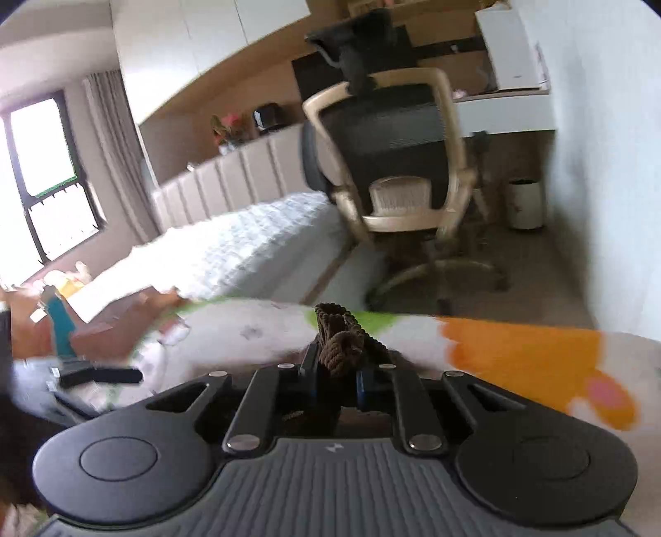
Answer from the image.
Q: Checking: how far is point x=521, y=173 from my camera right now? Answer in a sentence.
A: The range from the camera to point x=521, y=173 is 137 cm.
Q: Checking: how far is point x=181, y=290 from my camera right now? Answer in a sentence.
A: The range from the camera to point x=181, y=290 is 66 cm.
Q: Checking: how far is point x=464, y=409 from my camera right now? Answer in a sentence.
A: The range from the camera to point x=464, y=409 is 7 cm.
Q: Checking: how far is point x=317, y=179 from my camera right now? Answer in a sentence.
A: The range from the camera to point x=317, y=179 is 102 cm.
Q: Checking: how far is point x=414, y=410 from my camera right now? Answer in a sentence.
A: The range from the camera to point x=414, y=410 is 7 cm.
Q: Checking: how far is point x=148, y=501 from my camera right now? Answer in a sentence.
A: The range from the camera to point x=148, y=501 is 3 cm.
